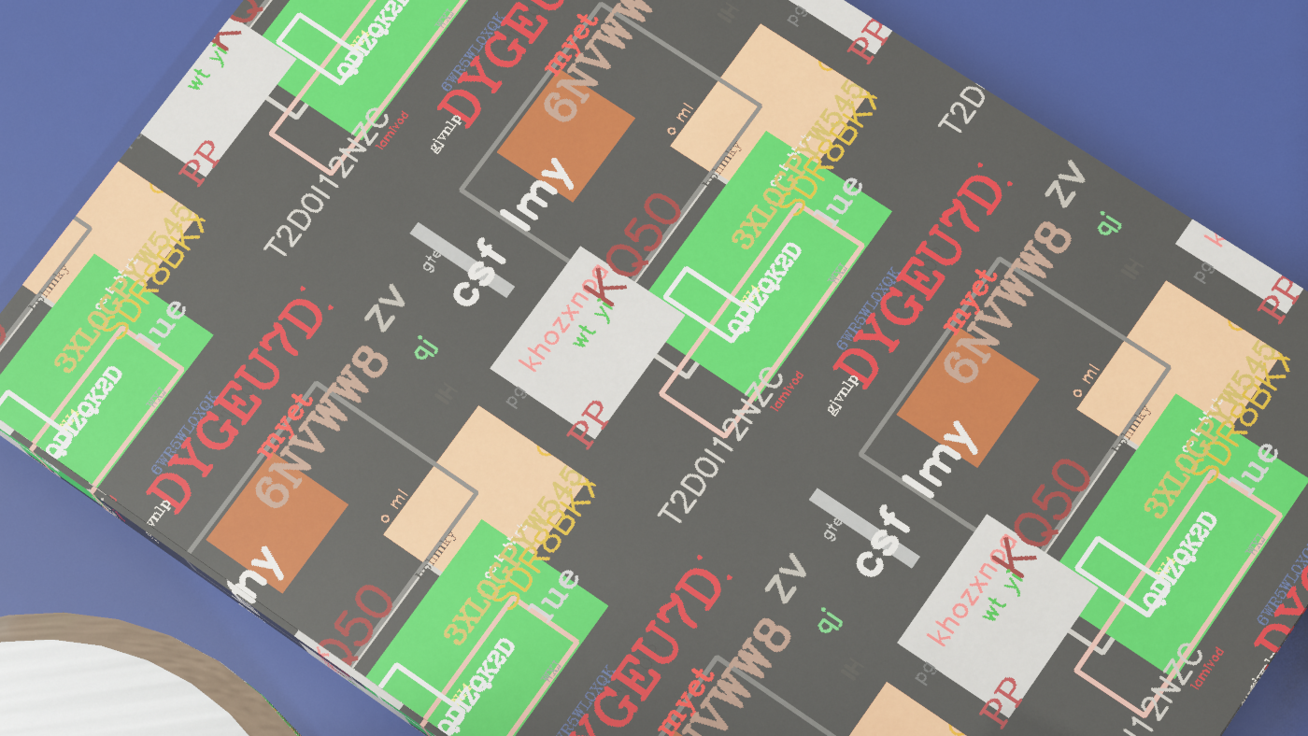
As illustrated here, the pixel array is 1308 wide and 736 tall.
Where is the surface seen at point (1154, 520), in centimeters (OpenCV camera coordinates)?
(7.1, 2.2, 48.1)

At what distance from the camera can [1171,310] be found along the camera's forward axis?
489mm

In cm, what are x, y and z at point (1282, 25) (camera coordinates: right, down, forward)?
(9.5, -5.2, 51.4)

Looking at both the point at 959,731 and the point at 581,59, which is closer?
the point at 959,731

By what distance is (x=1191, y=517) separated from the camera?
48.0 cm

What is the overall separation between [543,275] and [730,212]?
0.095 feet

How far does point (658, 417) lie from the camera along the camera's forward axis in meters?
0.490

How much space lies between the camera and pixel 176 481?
1.614 feet

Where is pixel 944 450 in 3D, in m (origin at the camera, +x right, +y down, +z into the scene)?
(0.041, 0.012, 0.486)

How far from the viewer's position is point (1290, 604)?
1.562 ft

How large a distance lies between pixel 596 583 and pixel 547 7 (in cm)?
8.9

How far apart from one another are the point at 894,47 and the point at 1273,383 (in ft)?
0.246

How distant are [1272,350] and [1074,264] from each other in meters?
0.031

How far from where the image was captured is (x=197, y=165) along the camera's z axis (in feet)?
1.658

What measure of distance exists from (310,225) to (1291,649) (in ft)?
0.511

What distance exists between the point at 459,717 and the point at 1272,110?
6.01 inches

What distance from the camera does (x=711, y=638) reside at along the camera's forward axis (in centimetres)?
48.0

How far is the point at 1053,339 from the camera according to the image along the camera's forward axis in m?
0.489

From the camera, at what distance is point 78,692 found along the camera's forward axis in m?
0.385
